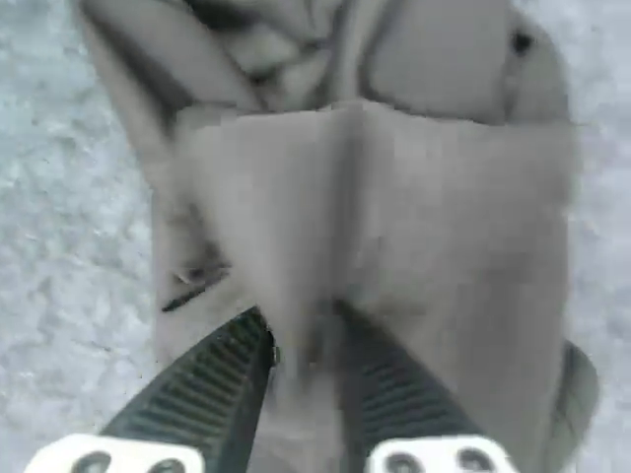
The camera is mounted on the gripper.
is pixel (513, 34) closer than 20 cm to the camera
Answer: yes
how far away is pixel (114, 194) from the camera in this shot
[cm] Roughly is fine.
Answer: Around 16 cm.
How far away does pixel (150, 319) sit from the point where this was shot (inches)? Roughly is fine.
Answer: Close to 7 in.
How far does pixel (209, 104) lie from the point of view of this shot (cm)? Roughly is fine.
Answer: Maybe 13 cm.
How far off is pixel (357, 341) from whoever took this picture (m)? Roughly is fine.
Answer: Roughly 0.11 m.
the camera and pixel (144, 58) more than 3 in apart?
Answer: yes
